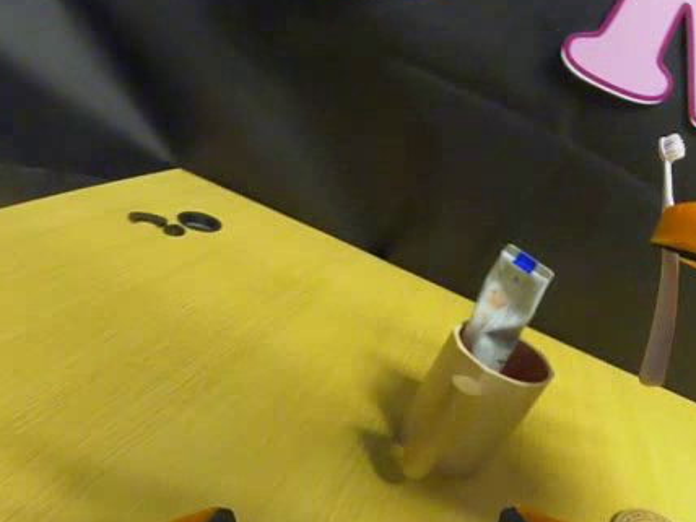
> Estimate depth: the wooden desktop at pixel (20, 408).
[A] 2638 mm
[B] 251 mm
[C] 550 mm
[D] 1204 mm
[B] 251 mm
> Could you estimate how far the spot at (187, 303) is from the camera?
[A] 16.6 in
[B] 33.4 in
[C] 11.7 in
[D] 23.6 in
[A] 16.6 in
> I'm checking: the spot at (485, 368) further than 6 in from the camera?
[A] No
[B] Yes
[B] Yes
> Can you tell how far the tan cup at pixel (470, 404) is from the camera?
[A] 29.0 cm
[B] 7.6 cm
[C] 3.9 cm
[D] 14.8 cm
[A] 29.0 cm
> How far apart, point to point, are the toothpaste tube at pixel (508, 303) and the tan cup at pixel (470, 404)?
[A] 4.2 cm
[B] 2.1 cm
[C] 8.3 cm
[C] 8.3 cm
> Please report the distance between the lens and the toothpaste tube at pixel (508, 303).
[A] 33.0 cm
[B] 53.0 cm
[A] 33.0 cm
